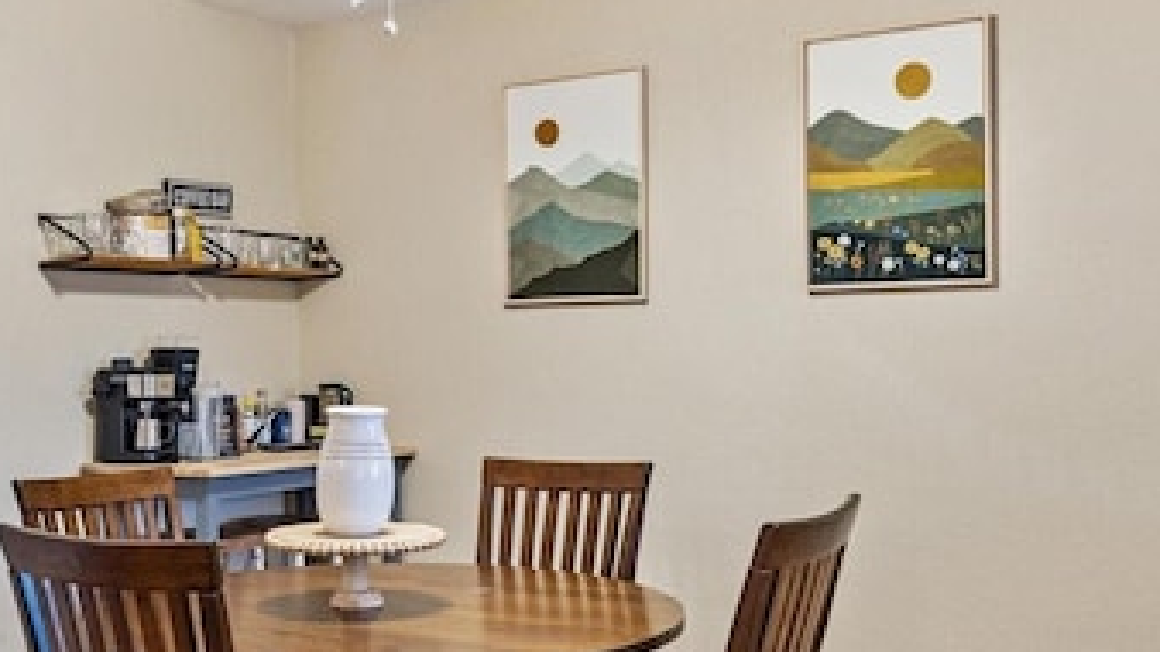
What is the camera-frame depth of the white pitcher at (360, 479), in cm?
241.4
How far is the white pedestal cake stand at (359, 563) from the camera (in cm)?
241.0
